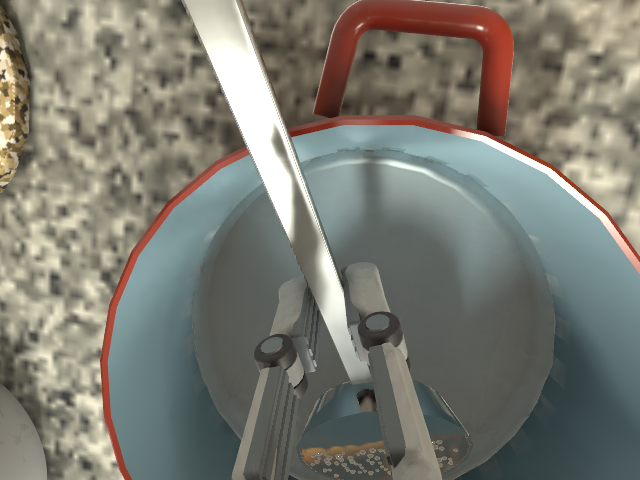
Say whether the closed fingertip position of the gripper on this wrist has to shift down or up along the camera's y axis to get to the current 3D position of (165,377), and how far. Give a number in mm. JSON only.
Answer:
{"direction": "down", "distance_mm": 42}

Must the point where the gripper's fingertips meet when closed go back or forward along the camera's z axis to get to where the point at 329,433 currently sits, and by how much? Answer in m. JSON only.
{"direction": "forward", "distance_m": 0.038}

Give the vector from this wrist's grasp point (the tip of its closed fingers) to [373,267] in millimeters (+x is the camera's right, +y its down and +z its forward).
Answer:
(15, -15, 3)

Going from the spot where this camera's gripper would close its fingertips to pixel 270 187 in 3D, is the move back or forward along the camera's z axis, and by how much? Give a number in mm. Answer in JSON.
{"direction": "back", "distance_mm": 24}

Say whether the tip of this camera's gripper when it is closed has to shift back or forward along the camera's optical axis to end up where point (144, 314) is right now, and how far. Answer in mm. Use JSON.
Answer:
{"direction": "forward", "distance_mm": 28}

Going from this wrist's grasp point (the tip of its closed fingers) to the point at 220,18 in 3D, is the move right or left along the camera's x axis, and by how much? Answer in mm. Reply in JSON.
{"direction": "left", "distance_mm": 25}

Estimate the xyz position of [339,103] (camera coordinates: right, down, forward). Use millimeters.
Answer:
(7, -49, 133)

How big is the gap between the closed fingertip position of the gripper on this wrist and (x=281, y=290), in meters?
0.021

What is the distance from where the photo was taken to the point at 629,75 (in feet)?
0.671

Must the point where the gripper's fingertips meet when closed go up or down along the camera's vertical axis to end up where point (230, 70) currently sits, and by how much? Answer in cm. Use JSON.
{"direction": "up", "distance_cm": 6.4}

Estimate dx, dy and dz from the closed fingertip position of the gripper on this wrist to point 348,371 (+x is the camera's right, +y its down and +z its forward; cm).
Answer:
(0.8, 3.2, 3.2)

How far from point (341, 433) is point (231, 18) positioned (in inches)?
6.37

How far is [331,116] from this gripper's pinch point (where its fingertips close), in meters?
0.070

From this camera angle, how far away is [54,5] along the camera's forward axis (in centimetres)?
23.2

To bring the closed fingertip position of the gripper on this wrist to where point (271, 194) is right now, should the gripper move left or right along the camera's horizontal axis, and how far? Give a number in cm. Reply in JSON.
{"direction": "left", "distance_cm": 1.8}

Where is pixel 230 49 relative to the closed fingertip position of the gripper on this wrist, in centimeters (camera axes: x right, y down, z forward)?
(-2.4, -6.7, -4.6)

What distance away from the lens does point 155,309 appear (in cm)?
16.4

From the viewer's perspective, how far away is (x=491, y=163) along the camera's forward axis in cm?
13.4
